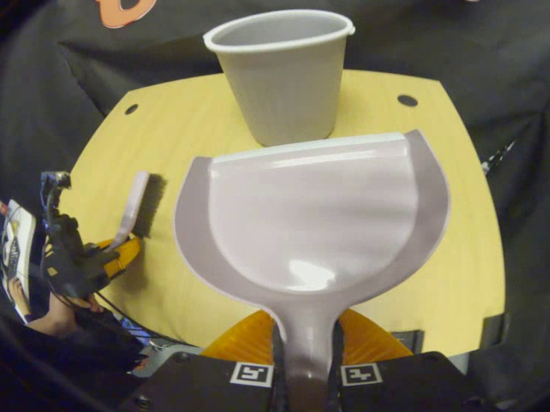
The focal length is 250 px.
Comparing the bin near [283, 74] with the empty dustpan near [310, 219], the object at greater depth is the bin.
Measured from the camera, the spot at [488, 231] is 296 mm away.
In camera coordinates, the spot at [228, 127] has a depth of 509 mm.
